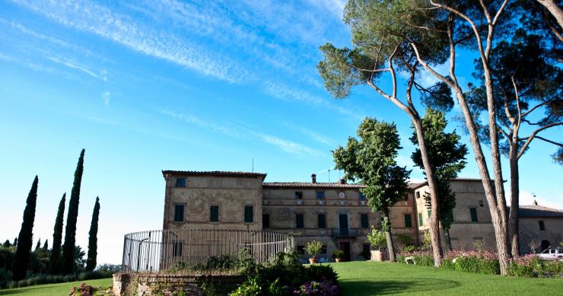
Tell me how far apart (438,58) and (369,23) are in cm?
440

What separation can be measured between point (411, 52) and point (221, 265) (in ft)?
53.0

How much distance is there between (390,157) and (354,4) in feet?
31.0

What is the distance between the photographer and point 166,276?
10070mm

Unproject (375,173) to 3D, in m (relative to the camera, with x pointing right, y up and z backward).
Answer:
(5.91, -1.63, -23.69)

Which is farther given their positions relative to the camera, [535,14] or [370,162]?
[370,162]

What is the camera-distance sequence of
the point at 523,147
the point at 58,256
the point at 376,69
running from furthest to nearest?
the point at 58,256, the point at 376,69, the point at 523,147

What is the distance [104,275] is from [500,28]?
27148mm

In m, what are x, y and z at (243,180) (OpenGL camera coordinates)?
(-2.93, -2.49, -28.72)

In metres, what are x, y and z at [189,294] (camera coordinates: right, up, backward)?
(-2.42, -3.86, -9.95)

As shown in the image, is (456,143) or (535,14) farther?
(456,143)

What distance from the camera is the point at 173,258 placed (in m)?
12.1

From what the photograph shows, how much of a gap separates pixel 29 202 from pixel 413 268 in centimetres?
2691

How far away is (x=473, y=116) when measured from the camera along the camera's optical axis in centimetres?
2283

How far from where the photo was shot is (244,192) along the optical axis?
28.6 meters

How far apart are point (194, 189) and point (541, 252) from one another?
2794 cm

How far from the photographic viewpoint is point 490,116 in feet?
52.9

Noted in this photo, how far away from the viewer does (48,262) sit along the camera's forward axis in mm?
31000

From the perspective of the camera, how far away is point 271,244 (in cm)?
1300

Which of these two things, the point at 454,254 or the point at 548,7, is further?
the point at 454,254

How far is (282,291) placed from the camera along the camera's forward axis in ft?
32.6

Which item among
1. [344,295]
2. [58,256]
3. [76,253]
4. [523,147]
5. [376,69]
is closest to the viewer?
[344,295]

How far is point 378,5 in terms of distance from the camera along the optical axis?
19.0 metres
